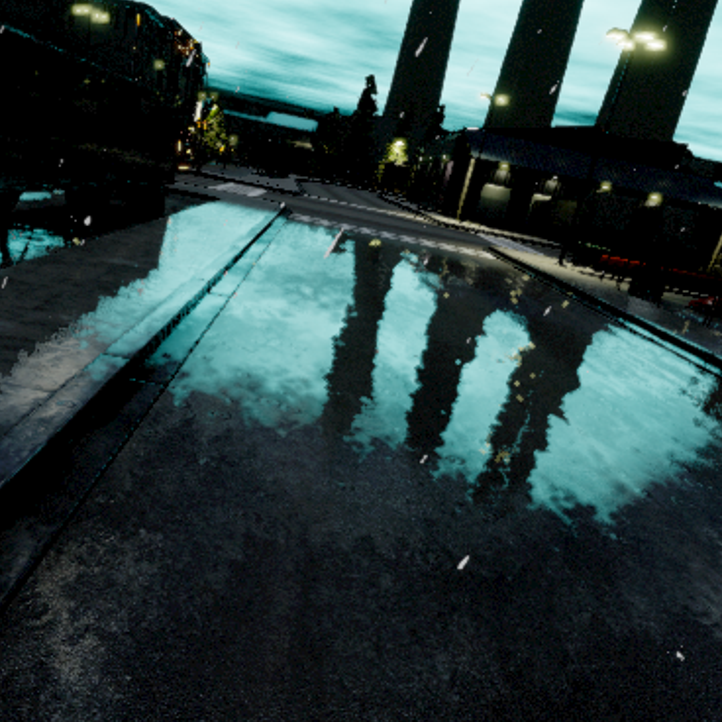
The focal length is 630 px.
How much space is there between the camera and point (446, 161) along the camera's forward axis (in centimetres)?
6983

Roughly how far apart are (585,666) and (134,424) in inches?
164

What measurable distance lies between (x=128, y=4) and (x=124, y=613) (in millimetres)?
88228

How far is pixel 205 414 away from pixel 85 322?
2.40 meters

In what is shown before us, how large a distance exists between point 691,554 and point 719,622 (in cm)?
109

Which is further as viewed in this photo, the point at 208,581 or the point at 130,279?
the point at 130,279

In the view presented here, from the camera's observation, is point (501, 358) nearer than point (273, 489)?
No

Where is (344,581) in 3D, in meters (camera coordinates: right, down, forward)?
(-0.12, 1.54, 4.25)

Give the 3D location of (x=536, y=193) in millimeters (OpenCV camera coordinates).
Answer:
(16805, -16043, 65160)

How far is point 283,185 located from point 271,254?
136ft

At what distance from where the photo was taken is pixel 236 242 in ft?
55.7

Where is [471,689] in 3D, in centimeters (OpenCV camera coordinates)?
(64, 192, 356)

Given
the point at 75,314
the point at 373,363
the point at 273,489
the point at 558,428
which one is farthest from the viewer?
the point at 373,363

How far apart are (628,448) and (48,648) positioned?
7.47 metres

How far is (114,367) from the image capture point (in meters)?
6.32

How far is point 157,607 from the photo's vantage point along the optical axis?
356 centimetres

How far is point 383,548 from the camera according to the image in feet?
15.7

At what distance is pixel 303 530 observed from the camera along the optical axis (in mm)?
4750

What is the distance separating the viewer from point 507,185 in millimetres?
64820

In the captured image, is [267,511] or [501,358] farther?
[501,358]

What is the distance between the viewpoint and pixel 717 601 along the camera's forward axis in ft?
17.1

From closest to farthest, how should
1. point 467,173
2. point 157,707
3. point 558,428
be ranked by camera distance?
point 157,707
point 558,428
point 467,173

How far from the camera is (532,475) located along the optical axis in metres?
6.86
